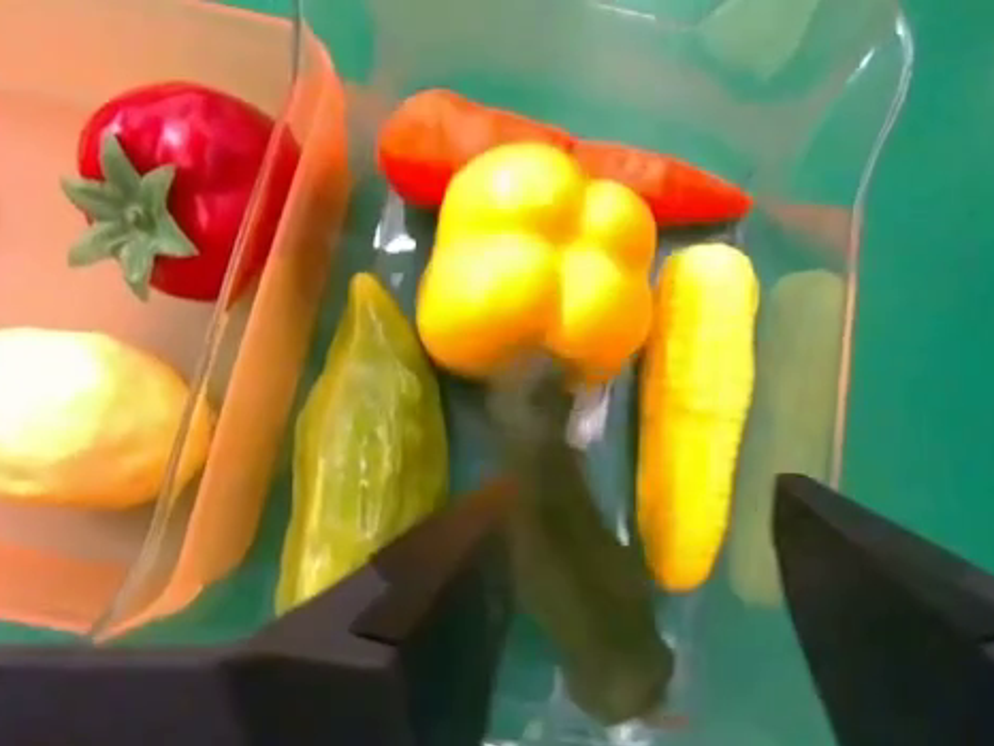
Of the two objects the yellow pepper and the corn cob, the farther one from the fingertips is the corn cob.
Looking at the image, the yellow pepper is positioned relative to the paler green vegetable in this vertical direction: up.
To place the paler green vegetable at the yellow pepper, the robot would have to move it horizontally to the right in the image.
